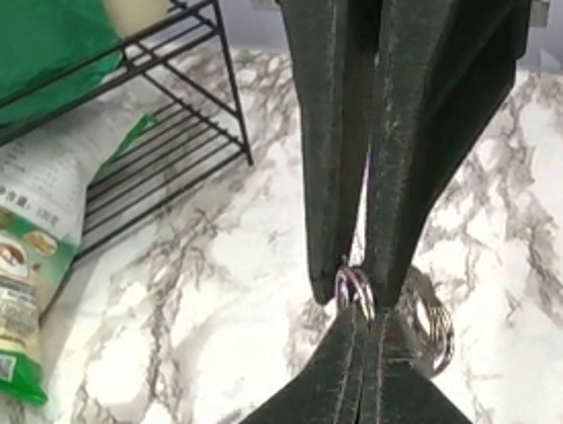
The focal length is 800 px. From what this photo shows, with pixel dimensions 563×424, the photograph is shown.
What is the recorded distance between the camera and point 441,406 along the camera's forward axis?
94 mm

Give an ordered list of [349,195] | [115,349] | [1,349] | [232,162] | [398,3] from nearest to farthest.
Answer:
[398,3] → [349,195] → [1,349] → [115,349] → [232,162]

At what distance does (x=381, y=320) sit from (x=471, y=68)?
66mm

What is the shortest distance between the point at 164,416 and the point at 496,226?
29.6cm

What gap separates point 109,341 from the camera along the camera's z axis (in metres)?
0.612

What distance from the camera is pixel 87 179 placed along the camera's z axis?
2.090 ft

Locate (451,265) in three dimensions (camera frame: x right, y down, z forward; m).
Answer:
(0.134, 0.042, 0.620)

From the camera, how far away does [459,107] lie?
6.71 inches

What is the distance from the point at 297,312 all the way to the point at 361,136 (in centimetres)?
44.5

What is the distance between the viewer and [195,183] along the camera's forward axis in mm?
714

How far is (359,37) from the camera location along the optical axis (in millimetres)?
164

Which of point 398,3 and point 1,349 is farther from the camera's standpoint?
point 1,349

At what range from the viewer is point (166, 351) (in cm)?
59.8

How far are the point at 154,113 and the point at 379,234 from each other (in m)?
0.641

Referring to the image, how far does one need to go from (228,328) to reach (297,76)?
461 millimetres

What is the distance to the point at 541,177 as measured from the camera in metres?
0.674

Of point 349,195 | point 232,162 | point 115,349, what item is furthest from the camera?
point 232,162

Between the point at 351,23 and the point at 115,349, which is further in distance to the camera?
the point at 115,349

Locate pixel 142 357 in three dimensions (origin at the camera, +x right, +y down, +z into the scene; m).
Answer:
(-0.098, 0.105, 0.598)

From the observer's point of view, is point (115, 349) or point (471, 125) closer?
point (471, 125)

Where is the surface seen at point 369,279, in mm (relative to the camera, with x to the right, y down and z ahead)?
(18, 13, 159)

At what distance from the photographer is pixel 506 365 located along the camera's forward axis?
55.0 centimetres

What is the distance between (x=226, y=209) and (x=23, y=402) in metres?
0.217
